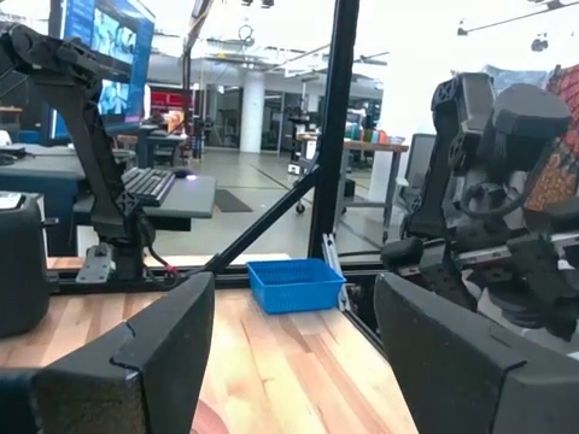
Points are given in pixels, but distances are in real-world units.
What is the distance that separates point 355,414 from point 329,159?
0.44 metres

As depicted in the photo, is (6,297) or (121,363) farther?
(6,297)

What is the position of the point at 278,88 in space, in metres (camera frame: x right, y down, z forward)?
(-0.157, -1.653, 5.052)

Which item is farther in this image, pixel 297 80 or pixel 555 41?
pixel 297 80

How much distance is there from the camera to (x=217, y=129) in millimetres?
5017

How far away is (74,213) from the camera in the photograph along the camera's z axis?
964 millimetres

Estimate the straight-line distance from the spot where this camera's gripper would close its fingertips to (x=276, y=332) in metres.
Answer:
0.52

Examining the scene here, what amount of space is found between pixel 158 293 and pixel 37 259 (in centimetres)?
21.8

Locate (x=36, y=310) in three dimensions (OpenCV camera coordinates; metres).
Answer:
(-0.360, 0.133, 0.526)

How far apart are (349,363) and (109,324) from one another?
0.36 m

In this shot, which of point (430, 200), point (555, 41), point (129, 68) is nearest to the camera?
point (430, 200)

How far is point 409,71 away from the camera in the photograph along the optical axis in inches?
172.26

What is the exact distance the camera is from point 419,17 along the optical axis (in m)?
4.34

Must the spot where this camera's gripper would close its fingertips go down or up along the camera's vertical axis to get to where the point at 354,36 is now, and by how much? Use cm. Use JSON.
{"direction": "up", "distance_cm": 33.3}

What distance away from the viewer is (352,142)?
355.6 cm

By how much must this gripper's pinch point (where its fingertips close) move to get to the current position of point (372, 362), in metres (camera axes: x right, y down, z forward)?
(0.112, 0.182, 0.441)

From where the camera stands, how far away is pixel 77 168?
1.05m

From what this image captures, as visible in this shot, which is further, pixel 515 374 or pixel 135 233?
pixel 135 233

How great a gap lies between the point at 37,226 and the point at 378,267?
656 mm

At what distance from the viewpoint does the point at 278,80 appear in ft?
16.48

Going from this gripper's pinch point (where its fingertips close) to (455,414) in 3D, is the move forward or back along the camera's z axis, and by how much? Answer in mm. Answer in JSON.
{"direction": "back", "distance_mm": 38}

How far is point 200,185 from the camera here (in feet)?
4.57

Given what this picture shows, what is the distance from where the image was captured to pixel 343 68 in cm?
69.7

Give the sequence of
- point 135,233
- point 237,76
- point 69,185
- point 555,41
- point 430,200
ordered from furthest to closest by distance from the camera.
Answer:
point 237,76
point 555,41
point 69,185
point 430,200
point 135,233

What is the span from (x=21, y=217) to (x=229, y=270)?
388 mm

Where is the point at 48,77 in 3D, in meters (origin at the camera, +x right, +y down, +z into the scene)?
(-0.307, -0.178, 0.475)

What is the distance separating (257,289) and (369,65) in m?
4.63
